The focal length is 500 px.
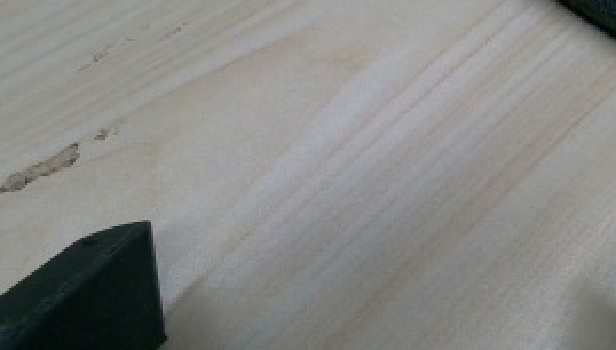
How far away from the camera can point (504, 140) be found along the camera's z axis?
11.4 centimetres

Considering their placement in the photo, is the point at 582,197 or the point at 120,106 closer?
the point at 582,197

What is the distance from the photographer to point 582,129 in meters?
0.114

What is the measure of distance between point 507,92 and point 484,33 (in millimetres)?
20

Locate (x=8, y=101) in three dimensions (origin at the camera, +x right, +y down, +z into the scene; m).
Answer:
(-0.073, -0.018, 0.131)

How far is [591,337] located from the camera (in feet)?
0.294

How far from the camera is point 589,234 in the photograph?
10.0cm

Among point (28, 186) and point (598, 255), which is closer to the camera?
point (598, 255)

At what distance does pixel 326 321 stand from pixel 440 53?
0.075 metres

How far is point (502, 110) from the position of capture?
0.118m

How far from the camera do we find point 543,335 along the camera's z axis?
9.1 cm

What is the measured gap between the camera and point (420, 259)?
0.331ft

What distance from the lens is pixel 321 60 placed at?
130 mm

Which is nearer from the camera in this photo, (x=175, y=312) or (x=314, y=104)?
(x=175, y=312)

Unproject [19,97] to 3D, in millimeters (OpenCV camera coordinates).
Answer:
(-71, -19, 132)

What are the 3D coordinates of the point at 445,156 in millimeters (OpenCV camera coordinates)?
(32, -4, 113)

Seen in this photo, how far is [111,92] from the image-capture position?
0.427ft

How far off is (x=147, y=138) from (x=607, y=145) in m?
0.109

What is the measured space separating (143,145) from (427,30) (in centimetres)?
7.8

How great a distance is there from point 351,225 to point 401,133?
0.027 meters

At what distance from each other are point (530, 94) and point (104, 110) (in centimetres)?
10.5
